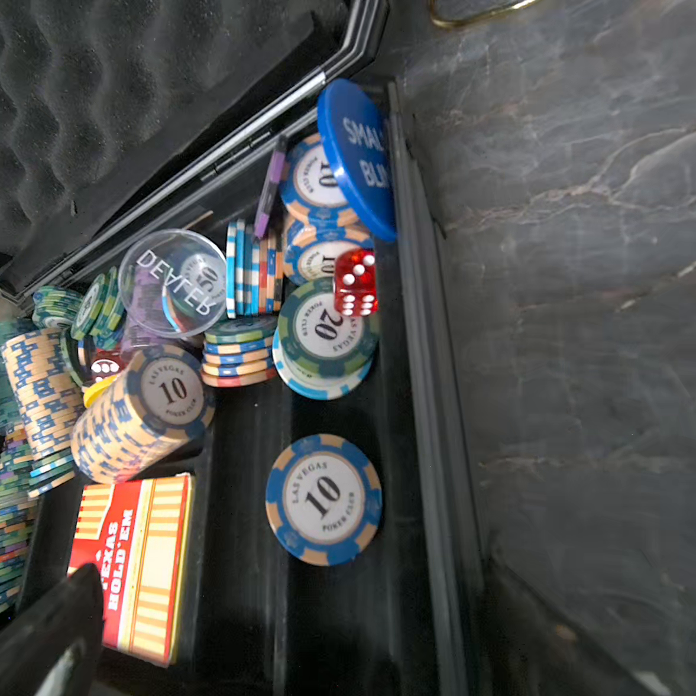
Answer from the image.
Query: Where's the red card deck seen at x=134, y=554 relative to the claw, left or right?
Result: left
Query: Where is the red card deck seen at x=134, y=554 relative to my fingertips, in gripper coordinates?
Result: left: 7.5 cm; down: 6.5 cm; forward: 5.8 cm
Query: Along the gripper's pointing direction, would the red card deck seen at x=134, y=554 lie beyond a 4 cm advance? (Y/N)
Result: Y
